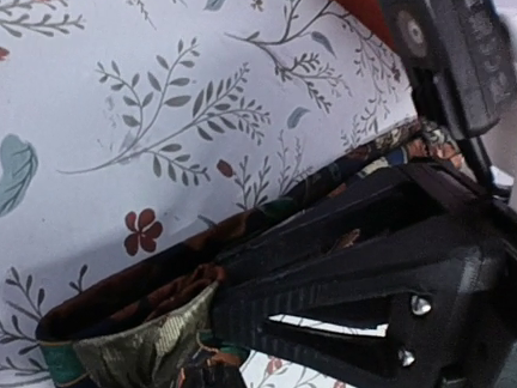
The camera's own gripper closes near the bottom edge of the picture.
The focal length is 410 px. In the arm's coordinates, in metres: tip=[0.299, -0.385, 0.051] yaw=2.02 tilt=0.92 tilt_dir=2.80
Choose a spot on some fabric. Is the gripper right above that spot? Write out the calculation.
Fabric: at (7, 175)
Where the gripper would land: (175, 367)
Error right in the image ≈ -0.038 m
Error up in the image ≈ 0.054 m
Image right, in the arm's axes = (cos(yaw), sin(yaw)) = (cos(2.02), sin(2.02)) = (-0.434, 0.901)
Image up, in the arm's axes = (-sin(yaw), cos(yaw)) = (-0.901, -0.434)
Move = error right × image right + error up × image up = -0.038 × (-0.434, 0.901) + 0.054 × (-0.901, -0.434) = (-0.032, -0.058) m
Target = tip + move = (0.299, -0.385) + (-0.032, -0.058) = (0.267, -0.443) m
Distance to move = √((-0.032)² + (-0.058)²) = 0.066 m
Lined up (within 0.02 m)? 0.066 ≥ 0.02, so no
